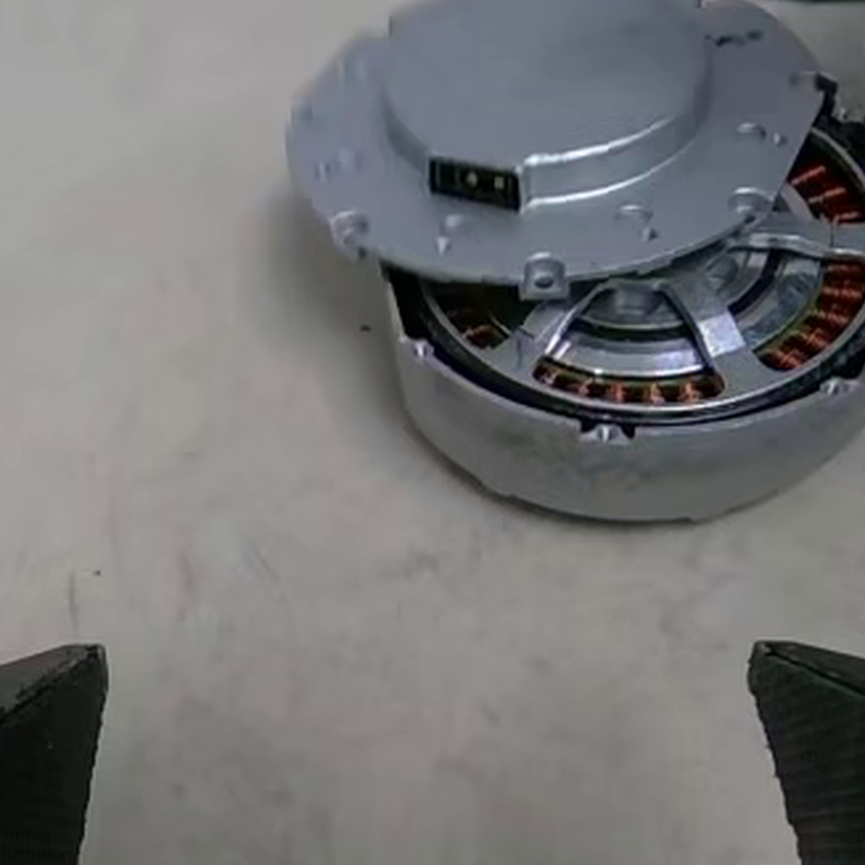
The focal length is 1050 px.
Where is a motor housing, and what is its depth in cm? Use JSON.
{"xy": [670, 451], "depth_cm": 15.0}
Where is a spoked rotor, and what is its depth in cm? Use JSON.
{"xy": [670, 342], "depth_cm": 15.5}
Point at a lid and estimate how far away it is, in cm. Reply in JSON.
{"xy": [551, 104], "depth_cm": 15.6}
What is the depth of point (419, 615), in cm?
16.7
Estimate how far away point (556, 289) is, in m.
0.150
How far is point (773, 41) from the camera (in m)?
0.166
